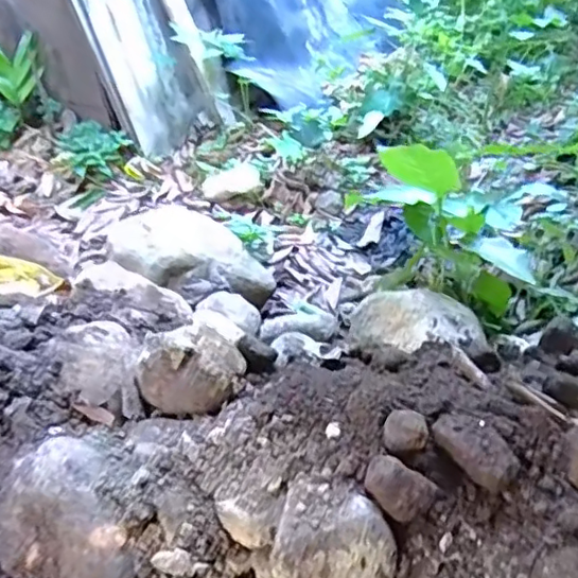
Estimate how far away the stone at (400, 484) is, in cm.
66.1
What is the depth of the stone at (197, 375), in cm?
87.5
